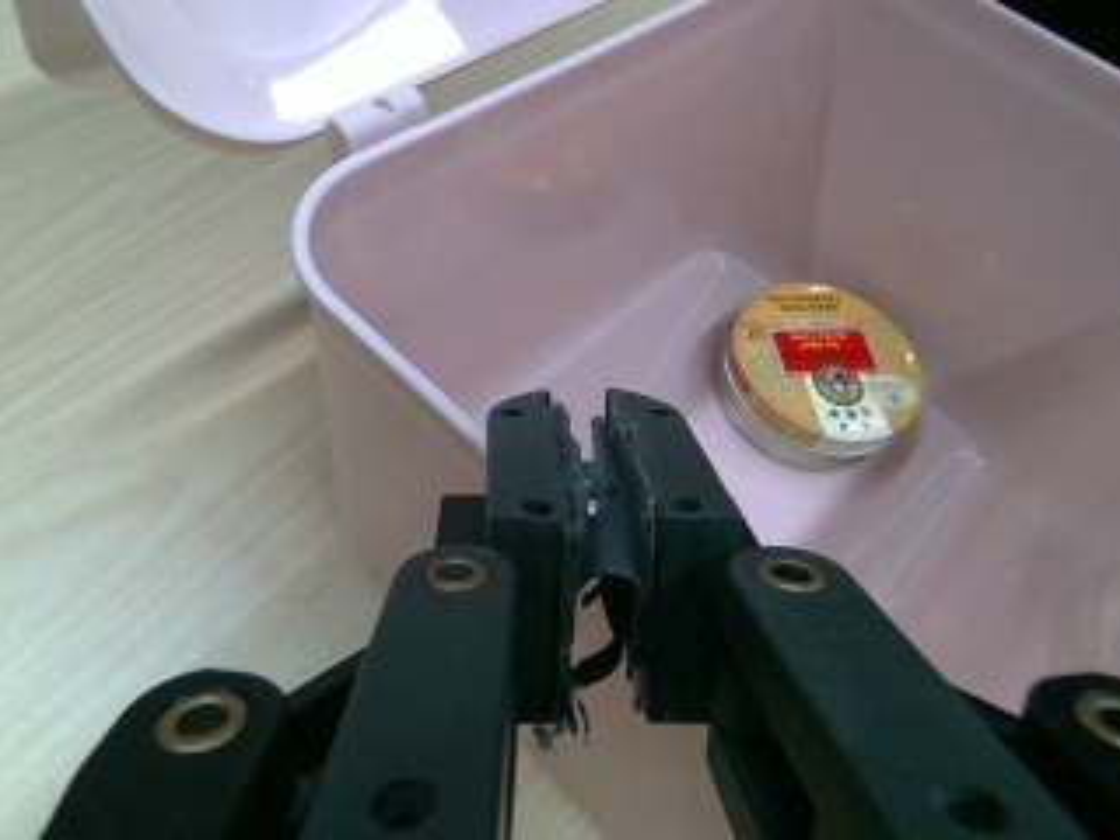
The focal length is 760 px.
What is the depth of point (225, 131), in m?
0.15
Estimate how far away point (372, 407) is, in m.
0.13
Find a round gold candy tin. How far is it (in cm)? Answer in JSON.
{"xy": [820, 372], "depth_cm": 26.8}
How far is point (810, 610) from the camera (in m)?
0.07
